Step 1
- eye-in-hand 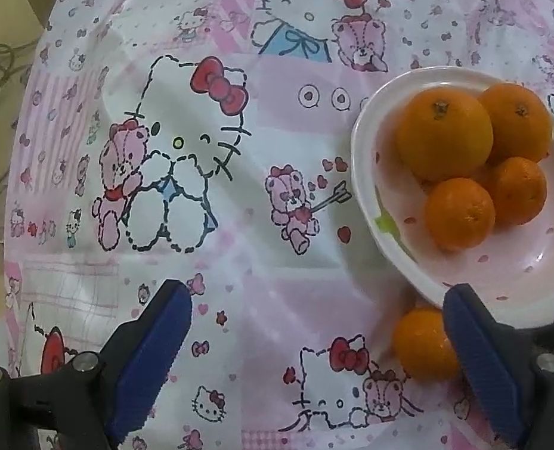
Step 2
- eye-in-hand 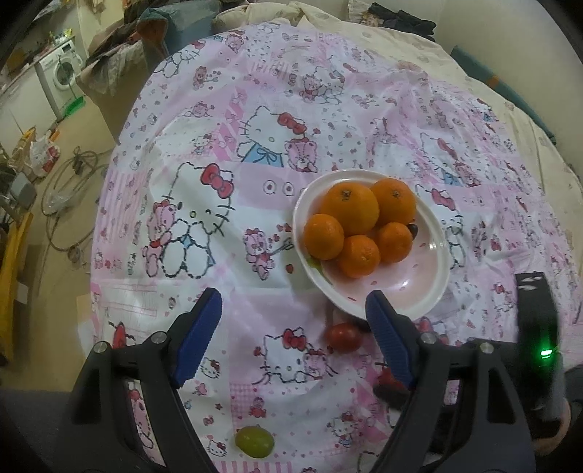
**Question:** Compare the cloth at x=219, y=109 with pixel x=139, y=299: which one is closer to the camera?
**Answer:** pixel x=139, y=299

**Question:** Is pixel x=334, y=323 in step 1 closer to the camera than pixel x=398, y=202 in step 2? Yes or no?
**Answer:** yes

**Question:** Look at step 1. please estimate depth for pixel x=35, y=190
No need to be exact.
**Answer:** 241 mm

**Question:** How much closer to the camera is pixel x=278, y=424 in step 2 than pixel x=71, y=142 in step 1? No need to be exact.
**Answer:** 99 mm

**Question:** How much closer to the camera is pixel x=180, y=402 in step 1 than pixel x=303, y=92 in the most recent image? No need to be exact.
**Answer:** 190 mm

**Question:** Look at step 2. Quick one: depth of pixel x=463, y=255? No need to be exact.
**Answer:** 249 mm

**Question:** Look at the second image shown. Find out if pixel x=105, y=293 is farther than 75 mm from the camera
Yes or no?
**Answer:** yes

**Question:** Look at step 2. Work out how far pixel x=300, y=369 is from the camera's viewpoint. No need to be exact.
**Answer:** 173 mm

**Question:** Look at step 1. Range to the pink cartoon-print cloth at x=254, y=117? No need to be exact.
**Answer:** 222 mm

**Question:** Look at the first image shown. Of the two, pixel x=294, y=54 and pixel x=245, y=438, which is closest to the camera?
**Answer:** pixel x=245, y=438

